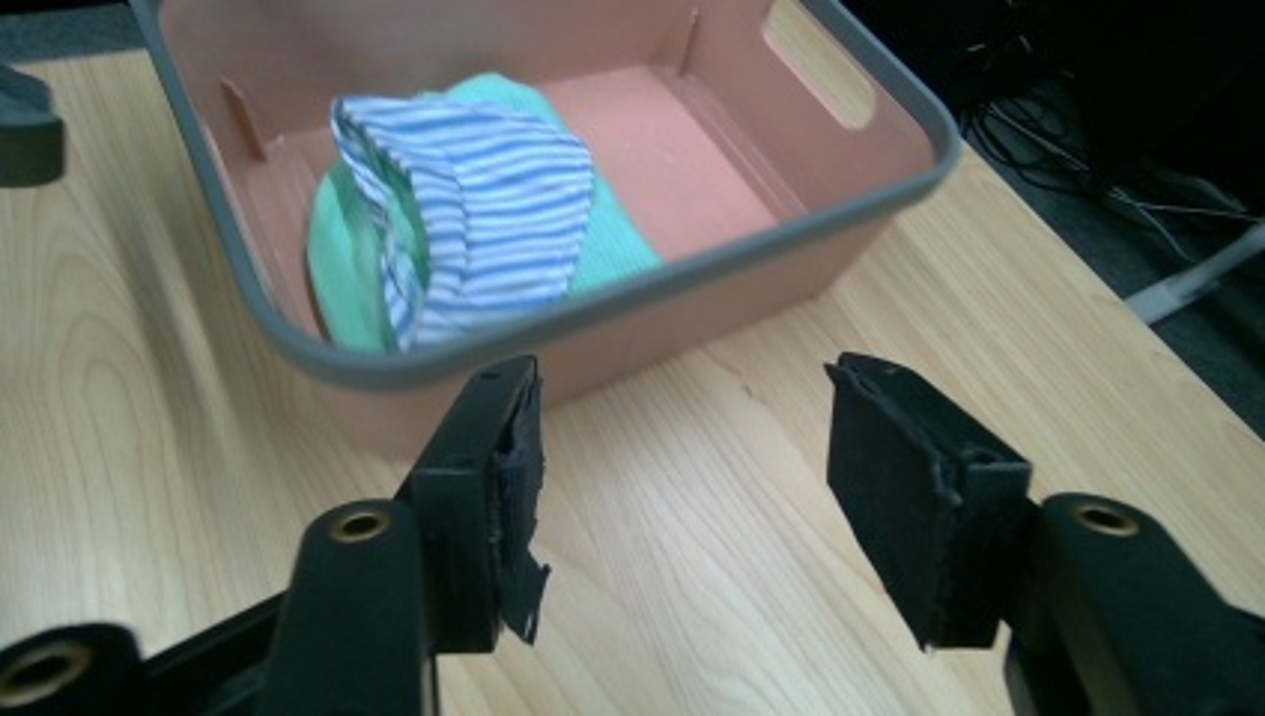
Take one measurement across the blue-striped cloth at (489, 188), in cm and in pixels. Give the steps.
Real span ~ 9.7 cm
Opposite edges: (376, 224), (590, 158)
Apparent span = sqrt((590 - 376)**2 + (224 - 158)**2) = 224 px
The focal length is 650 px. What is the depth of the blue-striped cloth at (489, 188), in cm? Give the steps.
Depth = focal length * real span / apparent span = 650 * 9.7 / 224 = 28.1 cm
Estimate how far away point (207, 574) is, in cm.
20.8
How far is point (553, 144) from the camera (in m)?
0.291
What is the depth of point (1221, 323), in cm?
140.1
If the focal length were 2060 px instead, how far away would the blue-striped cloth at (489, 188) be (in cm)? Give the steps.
Depth = focal length * real span / apparent span = 2060 * 9.7 / 224 = 89.2 cm
